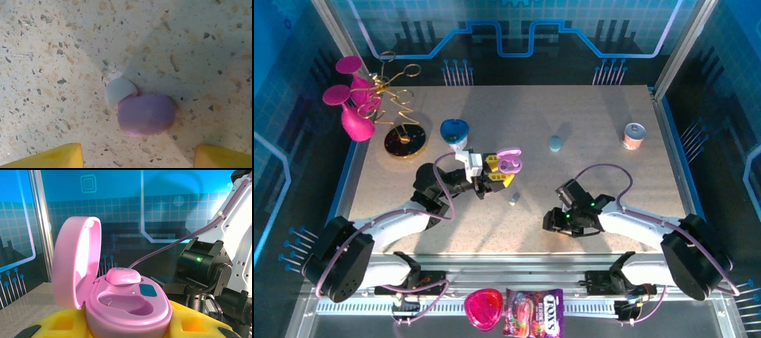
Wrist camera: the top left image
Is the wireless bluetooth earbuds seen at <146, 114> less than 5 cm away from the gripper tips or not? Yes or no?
yes
